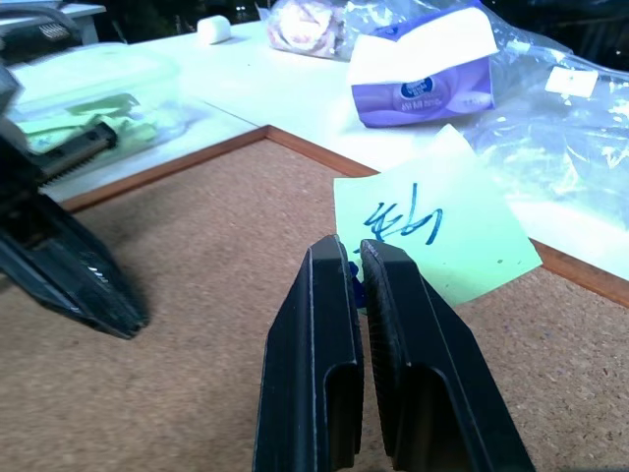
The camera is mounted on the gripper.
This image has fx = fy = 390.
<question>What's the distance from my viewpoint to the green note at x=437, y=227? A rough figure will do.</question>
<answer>11 cm</answer>
